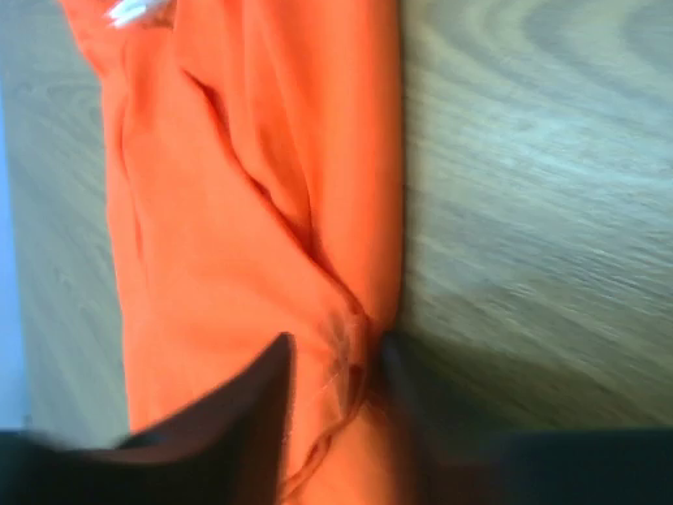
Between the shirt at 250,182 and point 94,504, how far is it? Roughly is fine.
0.14 m

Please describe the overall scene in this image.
A piece of bright orange fabric, possibly a garment, lies with folds and a seam visible on a surface with a wood-grain pattern. The dark, blurred fingers of a gripper extend into view from the bottom edge. A small, shiny whitish patch is visible near the top left of the fabric.

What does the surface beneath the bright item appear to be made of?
Wood or a wood-effect material

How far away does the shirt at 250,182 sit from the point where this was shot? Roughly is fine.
0.17 m

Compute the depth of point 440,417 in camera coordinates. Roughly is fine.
0.08 m

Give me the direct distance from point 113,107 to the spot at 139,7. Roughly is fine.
0.06 m

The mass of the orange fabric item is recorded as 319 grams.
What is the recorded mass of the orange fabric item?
319 grams

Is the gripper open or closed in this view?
The gripper appears to be partly open, with a gap between its dark fingers.

